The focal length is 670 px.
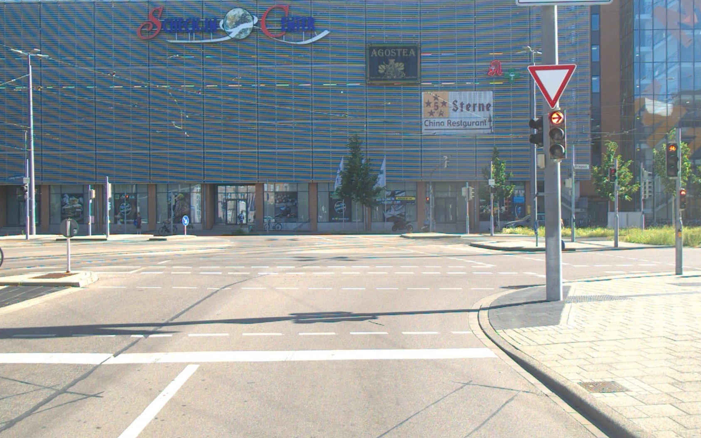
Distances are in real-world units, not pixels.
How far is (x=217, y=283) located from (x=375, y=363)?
8.03 meters

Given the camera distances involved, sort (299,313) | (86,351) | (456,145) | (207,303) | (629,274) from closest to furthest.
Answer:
(86,351) → (299,313) → (207,303) → (629,274) → (456,145)

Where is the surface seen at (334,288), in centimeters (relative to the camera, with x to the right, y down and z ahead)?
(-34, 138, 1399)

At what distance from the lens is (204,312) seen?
10.4 meters

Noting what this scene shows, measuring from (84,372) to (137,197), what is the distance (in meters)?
63.6

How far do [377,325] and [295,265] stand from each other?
972cm

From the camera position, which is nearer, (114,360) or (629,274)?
(114,360)

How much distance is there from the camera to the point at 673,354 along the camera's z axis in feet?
23.1

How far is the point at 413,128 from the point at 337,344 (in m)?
59.3

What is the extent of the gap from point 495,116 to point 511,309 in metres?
57.5

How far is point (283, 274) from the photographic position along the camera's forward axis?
54.2ft

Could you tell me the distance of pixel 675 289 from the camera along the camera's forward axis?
1279 centimetres

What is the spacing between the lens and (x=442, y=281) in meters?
15.4

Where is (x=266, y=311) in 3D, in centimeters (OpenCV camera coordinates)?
(-133, 139, 1063)

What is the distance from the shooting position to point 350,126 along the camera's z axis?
6630cm

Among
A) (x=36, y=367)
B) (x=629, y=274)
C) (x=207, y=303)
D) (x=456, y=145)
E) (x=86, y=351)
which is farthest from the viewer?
(x=456, y=145)

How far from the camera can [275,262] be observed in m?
20.1

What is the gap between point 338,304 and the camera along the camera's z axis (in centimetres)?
1168

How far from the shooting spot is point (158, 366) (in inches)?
263

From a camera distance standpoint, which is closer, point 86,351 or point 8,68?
point 86,351

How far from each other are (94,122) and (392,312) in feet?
205

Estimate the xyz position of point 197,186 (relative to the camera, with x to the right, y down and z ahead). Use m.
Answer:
(-15.35, -3.07, 67.38)

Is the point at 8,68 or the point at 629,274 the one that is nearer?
the point at 629,274
